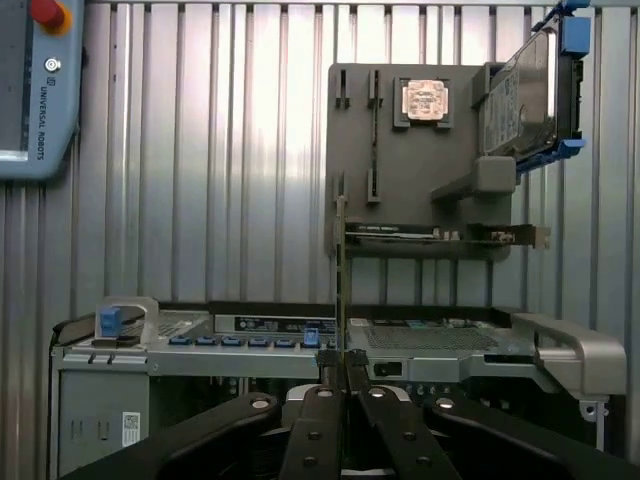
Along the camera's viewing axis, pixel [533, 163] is 13.2 in out.
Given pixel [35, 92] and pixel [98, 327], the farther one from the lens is pixel [35, 92].
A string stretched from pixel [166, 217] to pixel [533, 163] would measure 14.9 in.
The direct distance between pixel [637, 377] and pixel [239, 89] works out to 21.9 in.
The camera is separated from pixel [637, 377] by 17.3 in.
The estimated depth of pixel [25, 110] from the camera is 16.6 in.
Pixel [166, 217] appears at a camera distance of 17.7 in.
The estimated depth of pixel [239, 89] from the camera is 17.8 in.
